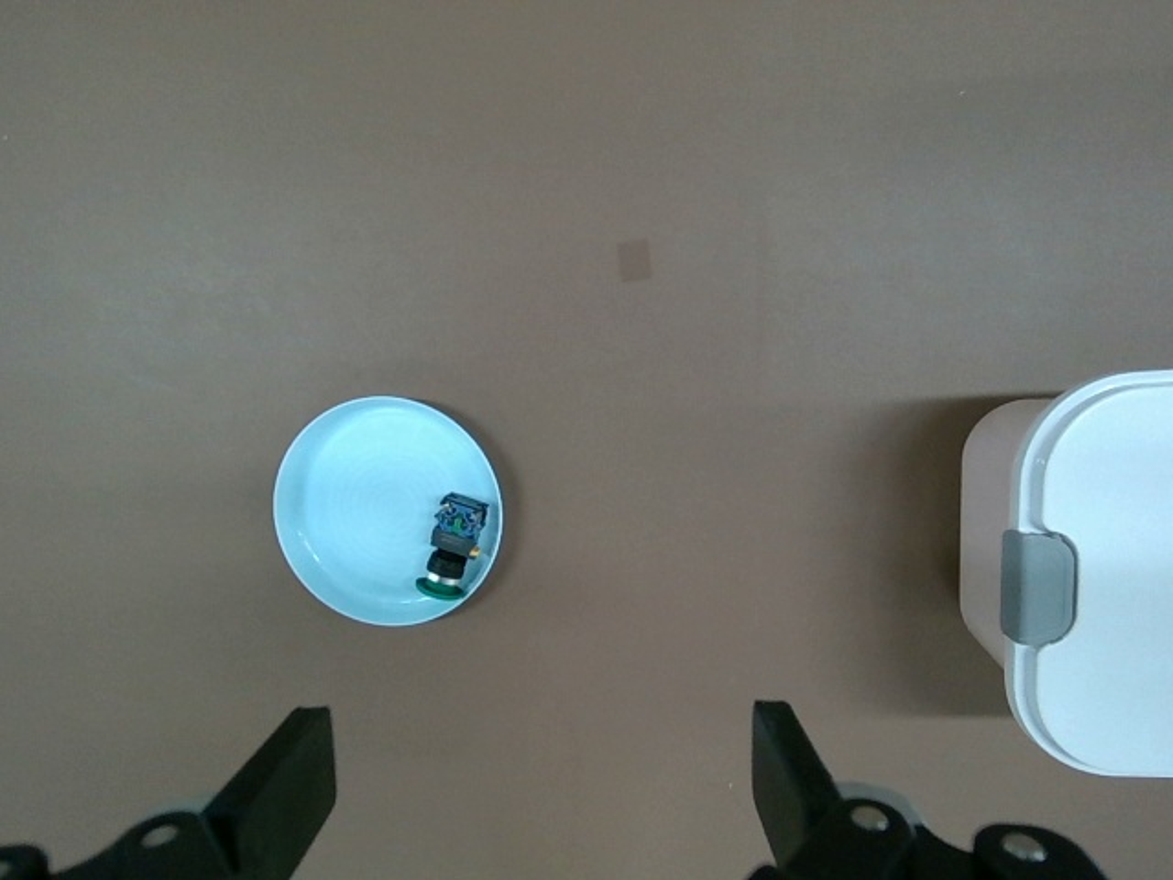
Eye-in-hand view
Give the depth of the light blue plate relative to the camera. Measure in mm. Number only.
Answer: 571
Set the gripper width for the light blue plate: how wide is it, in mm? Number only.
Answer: 183
